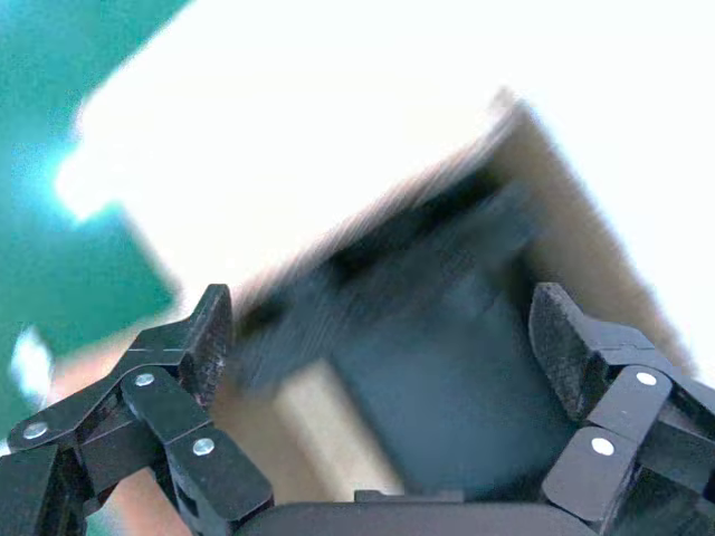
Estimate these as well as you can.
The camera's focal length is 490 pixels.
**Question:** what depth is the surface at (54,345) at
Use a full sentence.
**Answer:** The surface at (54,345) has a depth from the camera of 41.2 cm.

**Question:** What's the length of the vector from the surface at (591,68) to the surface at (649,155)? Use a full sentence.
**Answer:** The surface at (591,68) and the surface at (649,155) are 7.8 cm apart.

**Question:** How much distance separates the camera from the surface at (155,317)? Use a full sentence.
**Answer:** Measured from the camera, the surface at (155,317) is 40.2 cm away.

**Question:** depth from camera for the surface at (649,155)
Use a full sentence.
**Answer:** The camera sees the surface at (649,155) at a depth of 36.6 cm.

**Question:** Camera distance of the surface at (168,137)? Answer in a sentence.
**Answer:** The camera's distance to the surface at (168,137) comes out to 37.1 cm.

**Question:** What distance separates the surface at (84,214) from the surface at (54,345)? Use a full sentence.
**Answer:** The direct distance between the surface at (84,214) and the surface at (54,345) works out to 12.0 cm.

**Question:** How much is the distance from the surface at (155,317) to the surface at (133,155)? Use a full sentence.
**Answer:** The actual distance between the surface at (155,317) and the surface at (133,155) is close to 13.3 cm.

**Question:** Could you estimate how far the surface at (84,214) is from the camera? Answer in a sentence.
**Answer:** The camera's distance to the surface at (84,214) comes out to 39.0 cm.

